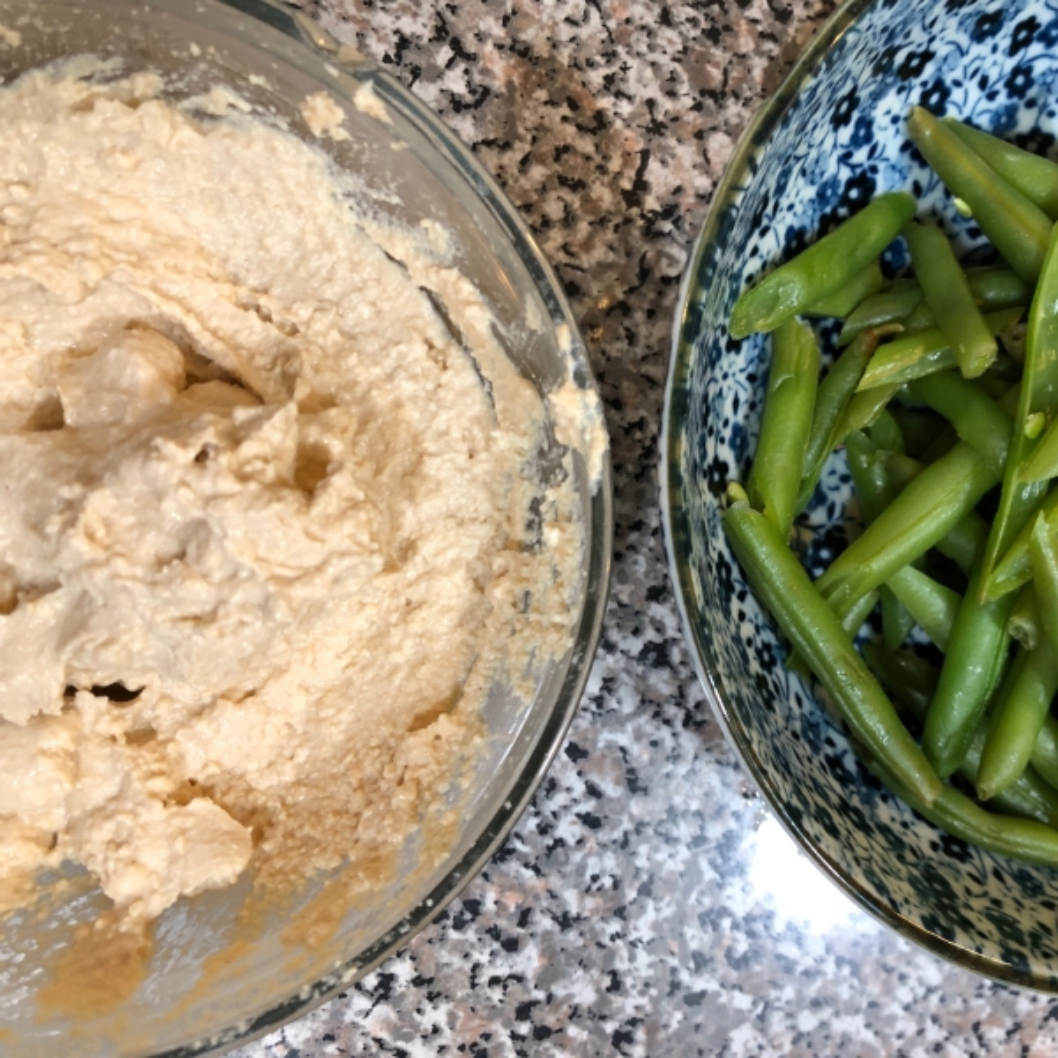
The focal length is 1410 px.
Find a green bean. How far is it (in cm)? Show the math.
Location: (826, 648)
Edge pixels: (730, 506), (931, 803)
Size in pixels = sqrt((931 - 730)^2 + (803 - 506)^2) = 359 px
Real size: about 6.2 cm
Depth = focal length * real size / size in pixels = 1410 * 6.2 / 359 = 24.4 cm
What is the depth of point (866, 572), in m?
0.245
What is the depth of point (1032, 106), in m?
0.254
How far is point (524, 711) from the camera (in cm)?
25.1
